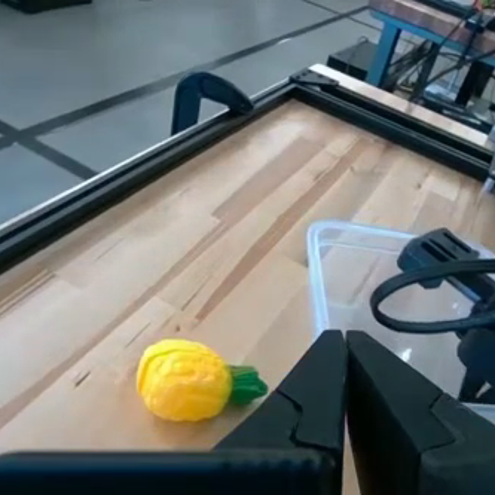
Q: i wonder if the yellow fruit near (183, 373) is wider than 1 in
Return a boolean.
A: True
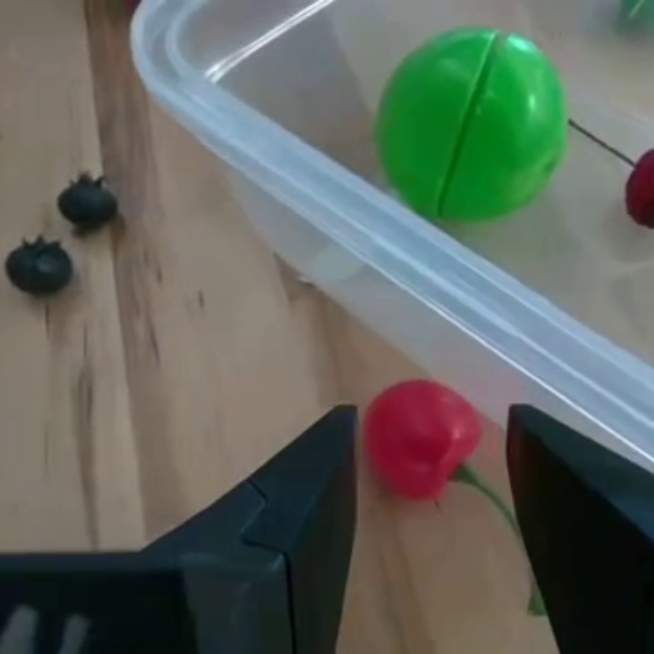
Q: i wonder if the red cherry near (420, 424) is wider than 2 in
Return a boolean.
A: False
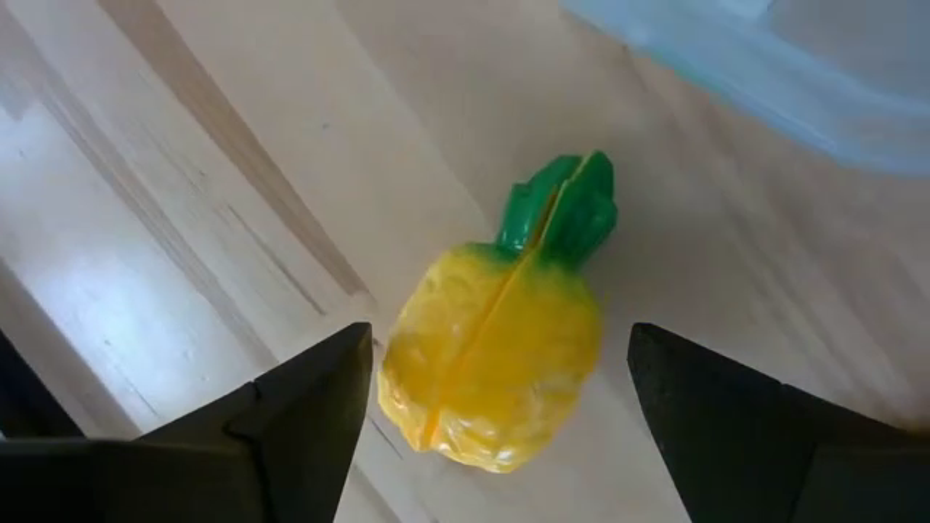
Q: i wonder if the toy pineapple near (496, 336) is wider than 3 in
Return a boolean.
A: False
